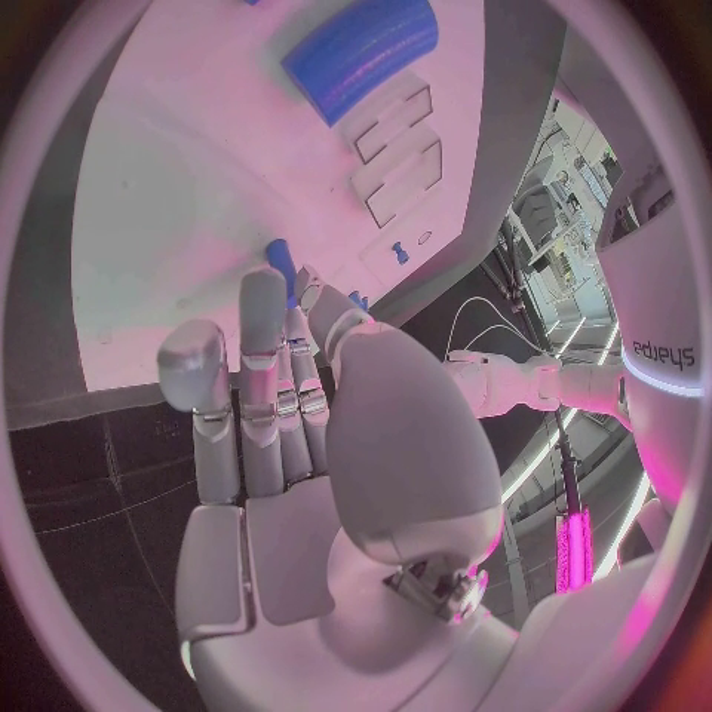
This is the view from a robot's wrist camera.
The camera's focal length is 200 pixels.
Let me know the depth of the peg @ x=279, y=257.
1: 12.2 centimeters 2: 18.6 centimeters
1
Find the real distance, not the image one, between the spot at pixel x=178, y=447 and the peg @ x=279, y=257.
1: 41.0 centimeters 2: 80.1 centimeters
2
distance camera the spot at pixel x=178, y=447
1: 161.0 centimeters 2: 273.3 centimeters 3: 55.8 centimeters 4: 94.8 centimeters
3
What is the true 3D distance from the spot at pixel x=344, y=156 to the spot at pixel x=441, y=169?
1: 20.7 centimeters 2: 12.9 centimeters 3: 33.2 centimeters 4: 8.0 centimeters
4
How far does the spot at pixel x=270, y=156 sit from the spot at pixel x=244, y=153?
1.5 centimeters
